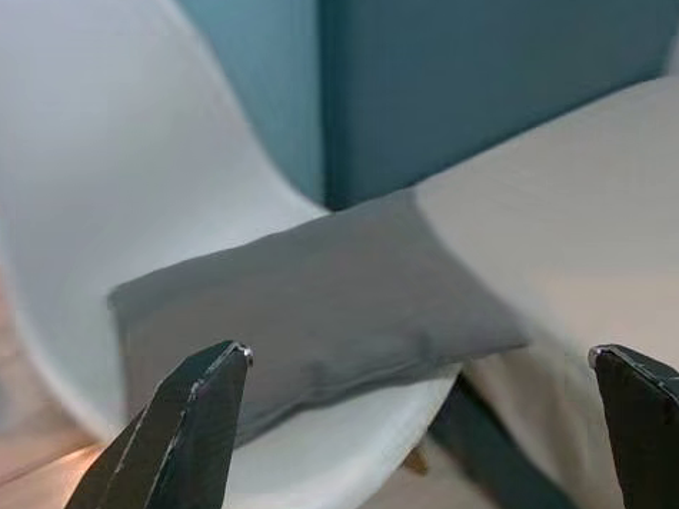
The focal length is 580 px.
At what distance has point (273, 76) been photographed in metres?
0.838

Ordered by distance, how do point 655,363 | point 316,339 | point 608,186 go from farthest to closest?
point 608,186 > point 316,339 > point 655,363

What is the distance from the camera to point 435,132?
0.929 m

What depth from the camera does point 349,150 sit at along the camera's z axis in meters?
0.870

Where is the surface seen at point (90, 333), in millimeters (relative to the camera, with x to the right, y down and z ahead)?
(-256, 83, 629)

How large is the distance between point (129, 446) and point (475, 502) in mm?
953

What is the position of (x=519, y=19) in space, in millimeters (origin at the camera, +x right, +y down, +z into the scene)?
(278, -362, 908)

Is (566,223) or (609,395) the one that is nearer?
(609,395)

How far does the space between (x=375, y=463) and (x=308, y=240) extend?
0.250 meters

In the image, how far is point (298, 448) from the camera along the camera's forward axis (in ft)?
1.783

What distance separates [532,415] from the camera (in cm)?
71.3

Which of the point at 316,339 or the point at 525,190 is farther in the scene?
the point at 525,190

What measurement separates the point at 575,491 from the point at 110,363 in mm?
546

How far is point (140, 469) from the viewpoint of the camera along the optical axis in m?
0.074

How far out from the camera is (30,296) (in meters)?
0.581

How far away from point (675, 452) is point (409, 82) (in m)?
0.831

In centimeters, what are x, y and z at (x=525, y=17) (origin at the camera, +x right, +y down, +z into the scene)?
(29.0, -36.8, 91.6)

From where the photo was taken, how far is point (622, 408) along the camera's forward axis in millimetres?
95

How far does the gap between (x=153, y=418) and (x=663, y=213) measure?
0.902 metres

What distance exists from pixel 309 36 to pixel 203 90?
19.5 cm

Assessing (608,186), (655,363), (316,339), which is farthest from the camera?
(608,186)

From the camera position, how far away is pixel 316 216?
2.607 ft
